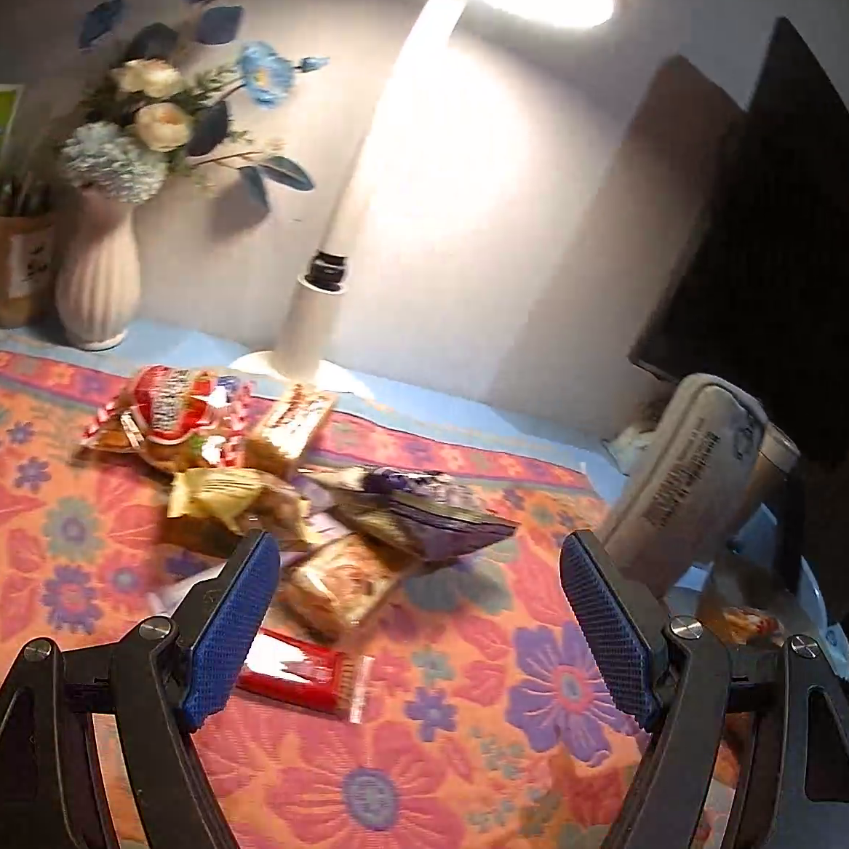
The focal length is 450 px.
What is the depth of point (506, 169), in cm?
42.4
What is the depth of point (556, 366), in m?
0.582
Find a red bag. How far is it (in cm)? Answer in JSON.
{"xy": [172, 406], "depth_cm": 27.1}
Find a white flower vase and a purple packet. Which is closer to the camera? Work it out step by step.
White flower vase: pixel (100, 275), depth ~ 32.2 cm
Purple packet: pixel (412, 508), depth ~ 24.3 cm
Depths: 24.3 < 32.2
Closer: purple packet
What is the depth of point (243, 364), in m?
0.425
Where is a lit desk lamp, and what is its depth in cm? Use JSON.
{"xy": [340, 231], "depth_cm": 37.2}
